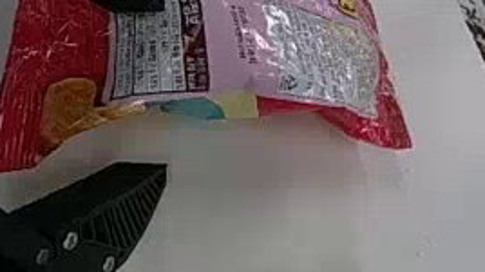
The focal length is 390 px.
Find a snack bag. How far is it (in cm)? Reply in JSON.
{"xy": [257, 46], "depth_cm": 18.5}
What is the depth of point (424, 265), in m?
0.268
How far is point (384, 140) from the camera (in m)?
0.258
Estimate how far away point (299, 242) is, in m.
0.223
